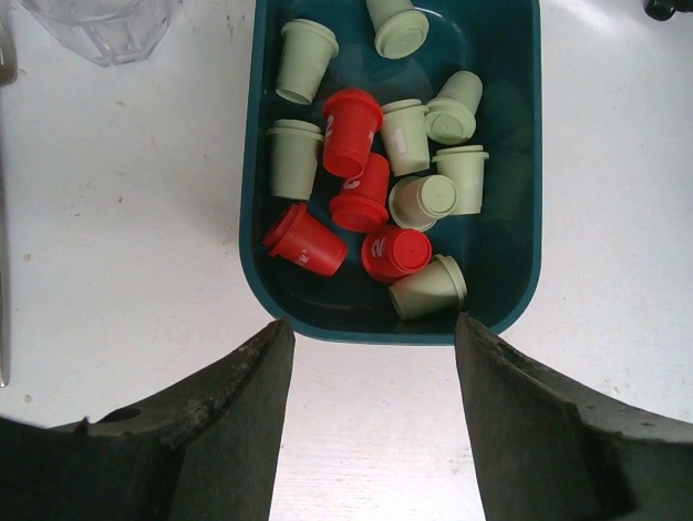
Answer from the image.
Question: From the viewpoint of this shot, is the surface at x=648, y=365 under 60 centimeters away?
Answer: yep

Question: From the viewpoint of this shot, is the surface at x=279, y=58 under 13 centimeters away?
Answer: nope

Question: From the viewpoint of this shot, is the surface at x=224, y=119 under 70 centimeters away?
Answer: yep

Question: From the viewpoint of this shot, is the surface at x=589, y=243 under 10 centimeters away?
Answer: nope

Question: From the viewpoint of this shot, is the surface at x=128, y=171 under 10 centimeters away?
Answer: nope

Question: From the viewpoint of this shot, is the surface at x=391, y=52 under 20 centimeters away?
Answer: nope

